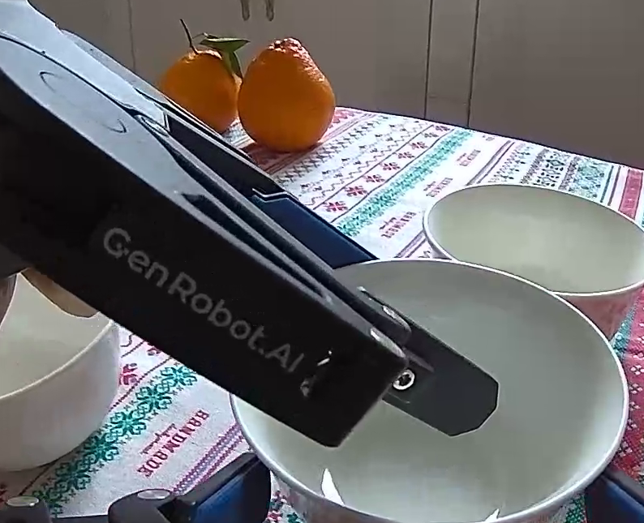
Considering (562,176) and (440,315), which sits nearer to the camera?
(440,315)

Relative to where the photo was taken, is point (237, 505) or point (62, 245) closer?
point (62, 245)

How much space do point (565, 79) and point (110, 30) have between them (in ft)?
3.54

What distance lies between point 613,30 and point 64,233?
104.6 centimetres

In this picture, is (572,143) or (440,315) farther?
(572,143)

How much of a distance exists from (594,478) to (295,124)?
41.1 centimetres

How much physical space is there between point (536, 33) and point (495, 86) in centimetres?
12.8

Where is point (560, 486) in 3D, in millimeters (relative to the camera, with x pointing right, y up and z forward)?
(58, -56, 134)

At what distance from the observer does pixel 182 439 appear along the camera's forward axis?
232mm

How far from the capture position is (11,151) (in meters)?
0.07

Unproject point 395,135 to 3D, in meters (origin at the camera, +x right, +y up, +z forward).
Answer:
(0.064, 0.114, 0.535)

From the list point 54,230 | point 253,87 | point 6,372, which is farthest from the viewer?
point 253,87

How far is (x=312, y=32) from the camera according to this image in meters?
1.16

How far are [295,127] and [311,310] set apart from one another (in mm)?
415

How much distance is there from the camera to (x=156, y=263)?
81mm

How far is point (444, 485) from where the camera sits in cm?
16.4

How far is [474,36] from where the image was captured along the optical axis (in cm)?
102.0

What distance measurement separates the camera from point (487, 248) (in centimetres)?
30.3

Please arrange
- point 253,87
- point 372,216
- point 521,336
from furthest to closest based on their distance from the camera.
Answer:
point 253,87 > point 372,216 > point 521,336

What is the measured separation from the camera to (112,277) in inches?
3.17

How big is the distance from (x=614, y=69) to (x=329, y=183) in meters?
0.74

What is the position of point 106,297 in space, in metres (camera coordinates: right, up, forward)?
(-0.030, -0.004, 0.081)

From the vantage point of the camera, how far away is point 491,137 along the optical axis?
535 millimetres
